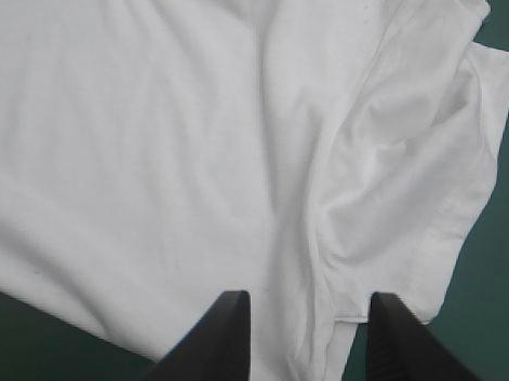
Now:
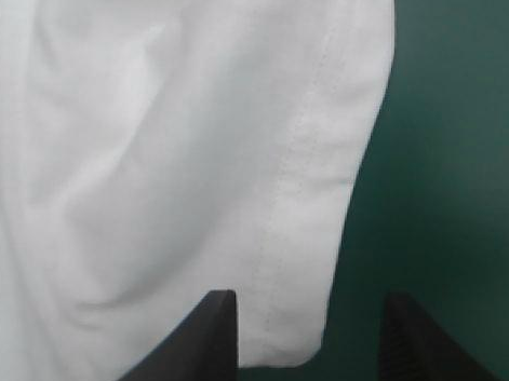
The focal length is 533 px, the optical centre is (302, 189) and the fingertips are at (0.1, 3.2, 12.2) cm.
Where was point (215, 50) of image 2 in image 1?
[428, 157]
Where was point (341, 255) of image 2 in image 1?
[453, 272]
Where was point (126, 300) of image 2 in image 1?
[350, 261]
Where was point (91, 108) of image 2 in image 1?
[357, 168]
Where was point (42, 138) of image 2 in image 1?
[334, 175]
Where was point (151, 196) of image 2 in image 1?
[377, 214]
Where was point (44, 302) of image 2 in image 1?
[314, 248]
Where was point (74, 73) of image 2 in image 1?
[356, 151]
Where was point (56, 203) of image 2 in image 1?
[326, 207]
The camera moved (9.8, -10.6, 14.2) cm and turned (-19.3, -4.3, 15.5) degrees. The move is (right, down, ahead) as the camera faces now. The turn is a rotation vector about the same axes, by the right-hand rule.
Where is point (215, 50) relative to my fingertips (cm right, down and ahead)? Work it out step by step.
Match in image 1: (428, 157)
Lens distortion: small
Corrected for the turn = (428, 157) rotated by (19.3, 4.3, -15.5) degrees = (444, -79)
Shift in x = 444 - 215 = 229 px
Pixels from centre = 444 - 302 = 142 px
Depth = (focal length * move right - pixels from centre * move ahead) / shift = (533 * 9.8 - 142 * 14.2) / 229 = (5223.4 - 2016.4) / 229 = 3207 / 229 = 14.0 cm
Right of the camera = (x - centre x) * depth / focal length = (215 - 302) * 14.0 / 533 = -2.3 cm
Down from the camera = (y - centre y) * depth / focal length = (50 - 189) * 14.0 / 533 = -3.7 cm
Offset = (right, down, depth) - fingertips = (-2.3, -3.7, 14.0) - (0.1, 3.2, 12.2) = (-2.4, -6.9, 1.8) cm
Between the fingers? no
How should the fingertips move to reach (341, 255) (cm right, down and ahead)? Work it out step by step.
Match in image 1: (453, 272)
Lens distortion: small
Corrected for the turn = (453, 272) rotated by (19.3, 4.3, -15.5) degrees = (493, 41)
Shift in y = 41 - 255 = -214 px
Pixels from centre = 41 - 189 = -148 px
Depth = (focal length * move down - pixels from centre * move ahead) / shift = (533 * (-10.6) - (-148) * 14.2) / (-214) = (-5649.8 - (-2101.6)) / (-214) = -3548.2 / (-214) = 16.6 cm
Right of the camera = (x - centre x) * depth / focal length = (341 - 302) * 16.6 / 533 = 1.2 cm
Down from the camera = (y - centre y) * depth / focal length = (255 - 189) * 16.6 / 533 = 2.1 cm
Offset = (right, down, depth) - fingertips = (1.2, 2.1, 16.6) - (0.1, 3.2, 12.2) = (1.1, -1.1, 4.4) cm
Between the fingers? no
